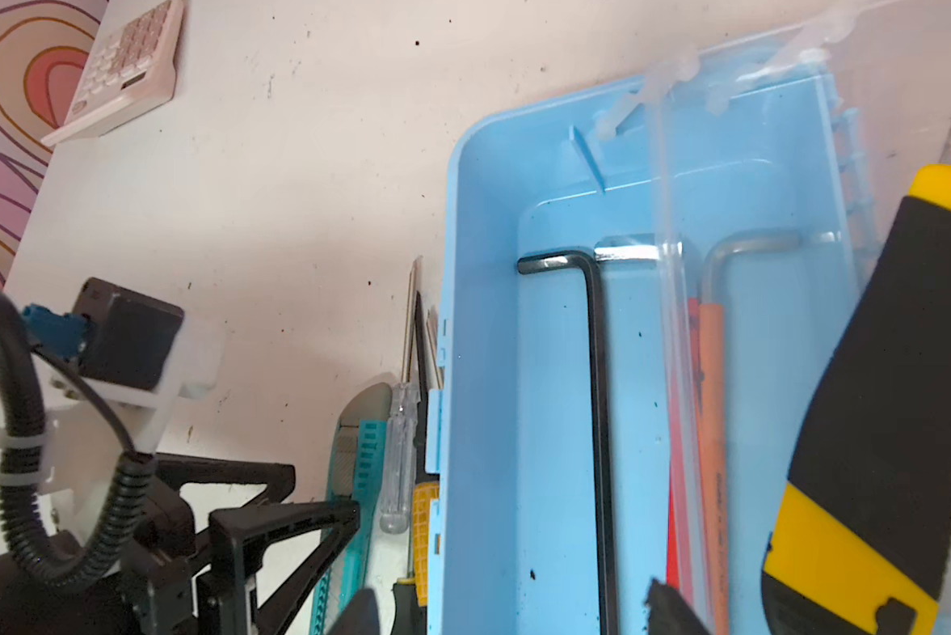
[request] To carry something from the black hex key near (602, 452) over to the silver hex key near (749, 240), which direction in the camera image does the arm travel, right or left?
[reply] right
[request] If you spun the picture half a turn, which of the black hex key near (602, 452) or the silver hex key near (749, 240) would sit higher in the frame?
[reply] the black hex key
[request] Looking through the wrist camera, on which side of the gripper would you find the silver hex key near (749, 240): right or left?
[reply] right
